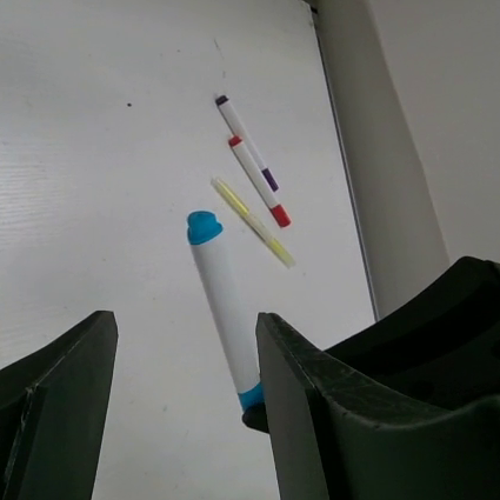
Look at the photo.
Query: How much further along its pointing direction must the tool tip go to reach the level of the purple-tipped marker? (in millimeters) A rough figure will do. Digits only.
Result: 360
Query: Sideways, where's the purple-tipped marker compared to the fingertips? (in millimeters) A rough figure will do. Digits only. Count right as positive.
Result: 30
Query: how far to the yellow pen from the fingertips
(in millimeters) A rough figure will do. Digits only.
Result: 340
